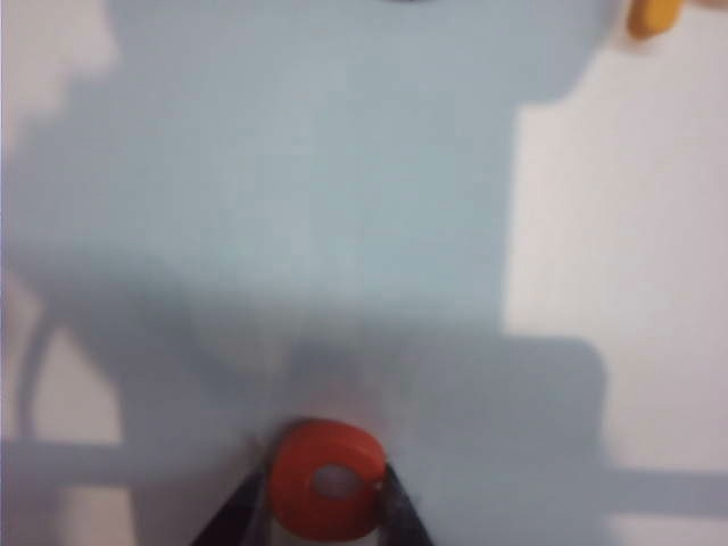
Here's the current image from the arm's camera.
> Looking at this photo, what's the depth of pixel [465, 150]? Use a full sentence.
The depth at pixel [465, 150] is 3.5 in.
> Find the real distance, not the image one, between pixel [489, 393] and pixel [465, 150]. Use a full sentence.
Taking depth into account, pixel [489, 393] and pixel [465, 150] are 1.8 in apart.
> quick q: pixel [489, 393] under 3 in from the cam? Reply YES or NO.
NO
> Work out how far pixel [223, 485] is from the camera's viewpoint. Use a full sentence.
The depth at pixel [223, 485] is 4.3 in.
> From the camera, how far is pixel [115, 440]? Use a full sentence.
Measured from the camera, pixel [115, 440] is 4.2 in away.
